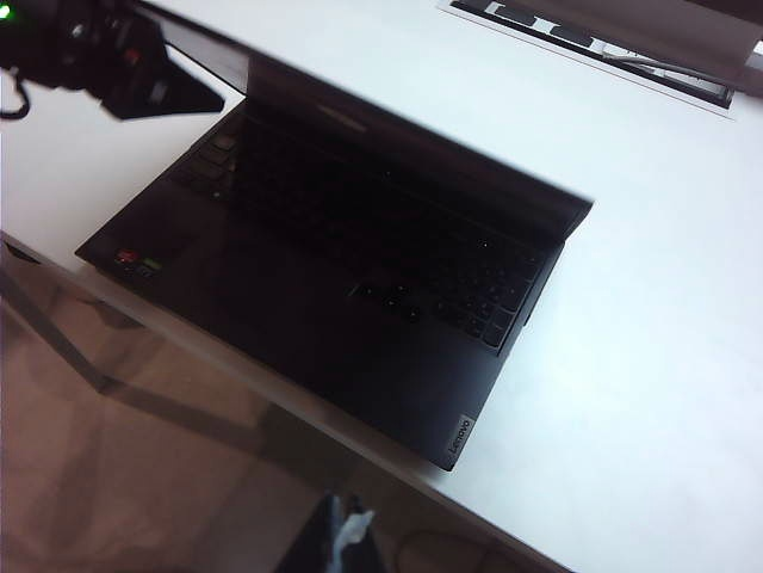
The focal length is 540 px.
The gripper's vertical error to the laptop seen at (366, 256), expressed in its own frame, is 14.4 centimeters down.
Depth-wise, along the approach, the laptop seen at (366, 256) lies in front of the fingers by 35.4 centimeters.
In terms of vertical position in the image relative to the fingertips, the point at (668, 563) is further down.
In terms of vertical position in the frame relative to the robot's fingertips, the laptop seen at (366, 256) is further up.
